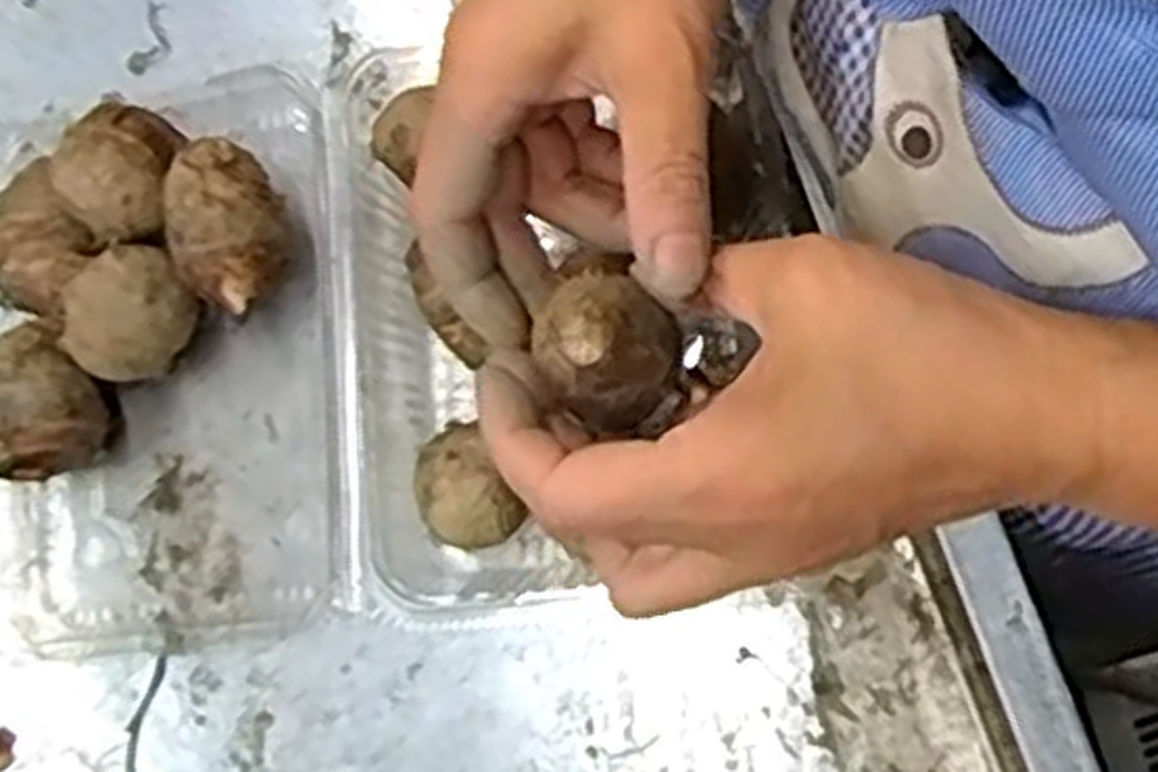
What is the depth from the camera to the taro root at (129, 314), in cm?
41.8
